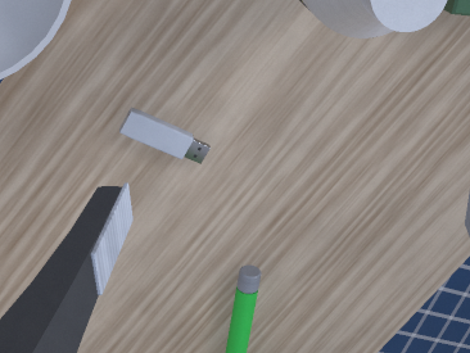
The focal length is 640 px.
[request] Looking at this frame, should the TCP go left to align with the marker? Return a boolean.
[reply] true
[request] gap between jaw tips and the USB stick in m?
[reply] about 0.259 meters
[request] What is the current distance between the fingertips and pixel (353,243) in m?
[reply] about 0.329 meters
[request] Need the vertical delta between the gripper's pointing axis and the marker in gripper coordinates. Answer in m.
[reply] down 0.255 meters
